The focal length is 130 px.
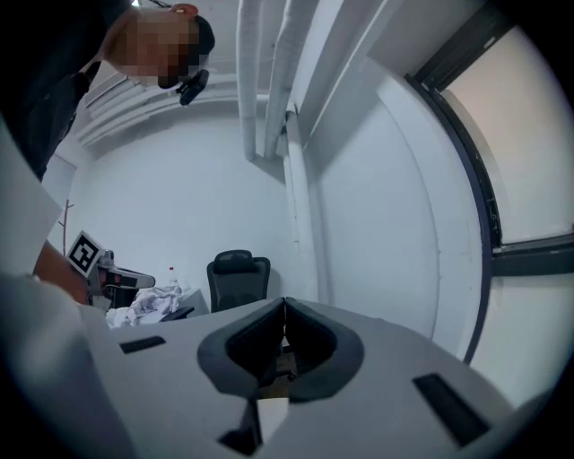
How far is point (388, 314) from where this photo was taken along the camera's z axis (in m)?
0.400

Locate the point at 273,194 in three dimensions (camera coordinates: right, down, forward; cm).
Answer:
(-13.0, -34.3, 123.8)

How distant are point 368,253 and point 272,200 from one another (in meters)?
0.930

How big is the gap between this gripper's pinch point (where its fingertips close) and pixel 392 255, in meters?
0.487

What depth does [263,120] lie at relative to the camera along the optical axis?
1351 mm

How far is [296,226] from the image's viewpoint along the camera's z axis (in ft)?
2.703

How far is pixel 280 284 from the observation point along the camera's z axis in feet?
3.716

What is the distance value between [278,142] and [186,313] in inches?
57.83

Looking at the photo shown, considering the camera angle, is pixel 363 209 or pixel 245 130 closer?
pixel 363 209

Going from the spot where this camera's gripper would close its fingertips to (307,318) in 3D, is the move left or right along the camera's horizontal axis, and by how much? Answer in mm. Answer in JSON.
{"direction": "right", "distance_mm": 20}

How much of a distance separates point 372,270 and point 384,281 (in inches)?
2.85

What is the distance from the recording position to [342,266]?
0.727 meters

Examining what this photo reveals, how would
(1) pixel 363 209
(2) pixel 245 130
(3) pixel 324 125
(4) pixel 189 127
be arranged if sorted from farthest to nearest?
(4) pixel 189 127 → (2) pixel 245 130 → (3) pixel 324 125 → (1) pixel 363 209

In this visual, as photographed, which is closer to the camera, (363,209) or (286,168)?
(363,209)

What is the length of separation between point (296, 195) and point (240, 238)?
64.4 centimetres

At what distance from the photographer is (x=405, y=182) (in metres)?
0.334

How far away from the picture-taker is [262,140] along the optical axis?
130.9 centimetres

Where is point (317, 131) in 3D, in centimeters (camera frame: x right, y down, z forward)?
(22.9, -73.7, 86.2)

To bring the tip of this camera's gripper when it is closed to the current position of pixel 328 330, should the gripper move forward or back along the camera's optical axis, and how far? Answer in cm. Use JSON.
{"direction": "back", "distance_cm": 4.7}

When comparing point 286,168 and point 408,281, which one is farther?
point 286,168

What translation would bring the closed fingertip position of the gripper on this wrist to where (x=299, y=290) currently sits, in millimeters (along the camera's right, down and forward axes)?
(114, 476, 1045)

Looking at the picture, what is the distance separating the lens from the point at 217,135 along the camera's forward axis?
1223mm

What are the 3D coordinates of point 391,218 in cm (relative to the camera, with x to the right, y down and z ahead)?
(36.6, -4.4, 40.7)

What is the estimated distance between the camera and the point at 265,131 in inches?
37.80

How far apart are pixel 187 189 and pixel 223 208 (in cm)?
42.3

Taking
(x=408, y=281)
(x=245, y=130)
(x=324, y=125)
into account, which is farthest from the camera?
(x=245, y=130)

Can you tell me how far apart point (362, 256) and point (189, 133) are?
2013 mm
